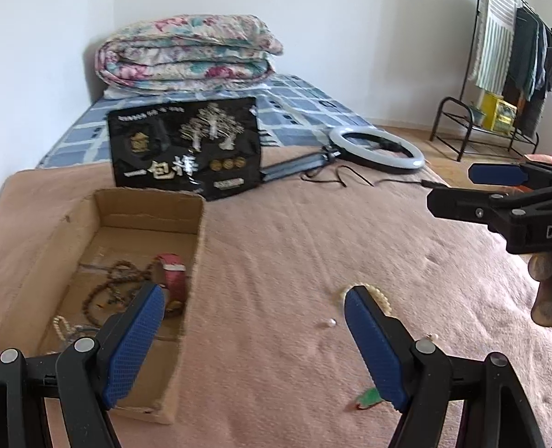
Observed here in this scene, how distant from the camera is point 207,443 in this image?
0.178m

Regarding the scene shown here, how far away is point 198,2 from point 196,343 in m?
1.544

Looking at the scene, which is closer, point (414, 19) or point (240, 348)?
point (240, 348)

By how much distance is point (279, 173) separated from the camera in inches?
19.53

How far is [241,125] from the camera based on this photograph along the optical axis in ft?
1.389

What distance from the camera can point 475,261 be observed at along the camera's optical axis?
0.385m

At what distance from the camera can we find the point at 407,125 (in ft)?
6.451

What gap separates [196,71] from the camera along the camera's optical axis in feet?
3.115

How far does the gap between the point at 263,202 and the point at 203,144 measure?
0.130 meters

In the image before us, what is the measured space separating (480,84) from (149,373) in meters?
2.238

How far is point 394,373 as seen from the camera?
69 mm

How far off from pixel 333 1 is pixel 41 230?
1754mm

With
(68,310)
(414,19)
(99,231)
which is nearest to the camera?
(68,310)

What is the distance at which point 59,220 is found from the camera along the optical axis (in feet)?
1.139

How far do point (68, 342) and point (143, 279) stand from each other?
11.2 centimetres

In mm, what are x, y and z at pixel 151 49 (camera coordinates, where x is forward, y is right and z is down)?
(834, -446, -644)

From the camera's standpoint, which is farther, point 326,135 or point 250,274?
point 326,135

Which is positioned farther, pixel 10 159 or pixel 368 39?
pixel 368 39

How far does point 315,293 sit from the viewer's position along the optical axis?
319 mm

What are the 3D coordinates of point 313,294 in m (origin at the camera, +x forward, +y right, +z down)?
(0.316, 0.044, 0.080)

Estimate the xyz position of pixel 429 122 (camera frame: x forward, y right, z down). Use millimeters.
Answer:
(1990, 1274, -807)

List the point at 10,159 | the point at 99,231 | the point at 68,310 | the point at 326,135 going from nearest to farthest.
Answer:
the point at 68,310, the point at 99,231, the point at 10,159, the point at 326,135

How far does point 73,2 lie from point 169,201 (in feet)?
2.955
